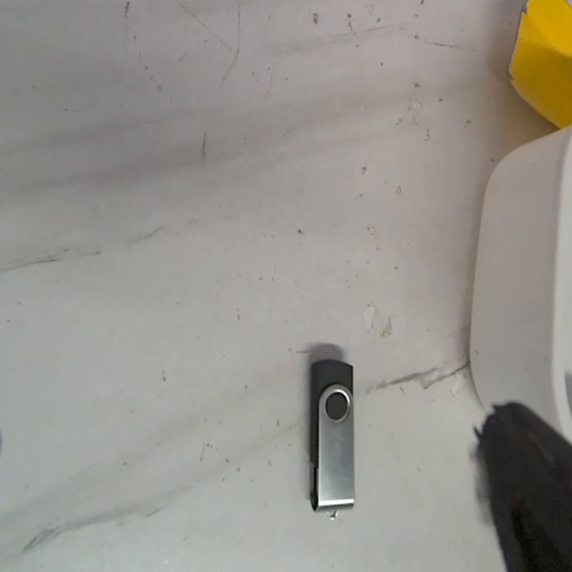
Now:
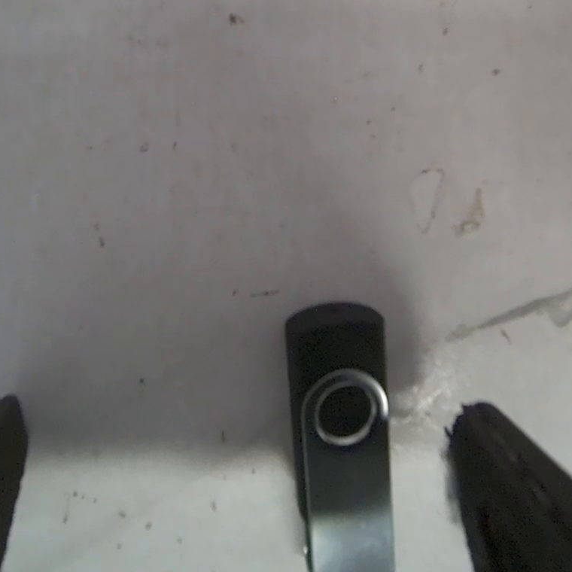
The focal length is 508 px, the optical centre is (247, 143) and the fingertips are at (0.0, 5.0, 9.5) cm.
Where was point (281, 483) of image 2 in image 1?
[301, 453]
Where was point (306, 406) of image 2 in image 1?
[321, 400]
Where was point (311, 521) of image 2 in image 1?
[318, 463]
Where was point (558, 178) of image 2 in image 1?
[421, 317]
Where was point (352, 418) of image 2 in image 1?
[339, 410]
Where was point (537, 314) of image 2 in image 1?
[414, 381]
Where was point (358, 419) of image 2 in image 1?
[342, 411]
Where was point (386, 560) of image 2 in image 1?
[351, 490]
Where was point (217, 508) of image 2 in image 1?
[271, 464]
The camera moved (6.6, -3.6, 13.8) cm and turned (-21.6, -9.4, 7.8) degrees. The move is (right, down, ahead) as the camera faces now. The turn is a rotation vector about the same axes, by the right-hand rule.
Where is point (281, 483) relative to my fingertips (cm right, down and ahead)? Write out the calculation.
In image 1: (301, 453)
Lens distortion: small
With the camera's turn undone = (301, 453) rotated by (21.6, 9.4, -7.8) degrees = (401, 223)
Parallax in y = 223 - 483 = -260 px
Pixels from centre = 223 - 143 = 80 px
Depth = (focal length * move down - pixels from centre * move ahead) / parallax = (508 * (-3.6) - 80 * 13.8) / (-260) = (-1828.8 - 1104) / (-260) = -2932.8 / (-260) = 11.3 cm
Right of the camera: about 0.8 cm
Down from the camera: about 7.1 cm
Offset = (right, down, depth) - fingertips = (0.8, 7.1, 11.3) - (0.0, 5.0, 9.5) = (0.8, 2.1, 1.8) cm
Between the fingers? no
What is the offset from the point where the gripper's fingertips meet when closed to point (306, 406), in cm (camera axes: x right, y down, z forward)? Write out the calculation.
In image 1: (321, 400)
Lens distortion: small
With the camera's turn undone = (321, 400) rotated by (21.6, 9.4, -7.8) degrees = (417, 179)
Parallax in y = 179 - 406 = -227 px
Pixels from centre = 179 - 143 = 36 px
Depth = (focal length * move down - pixels from centre * move ahead) / parallax = (508 * (-3.6) - 36 * 13.8) / (-227) = (-1828.8 - 496.8) / (-227) = -2325.6 / (-227) = 10.2 cm
Right of the camera: about 1.2 cm
Down from the camera: about 5.0 cm
Offset = (right, down, depth) - fingertips = (1.2, 5.0, 10.2) - (0.0, 5.0, 9.5) = (1.2, 0.0, 0.7) cm
Between the fingers? maybe
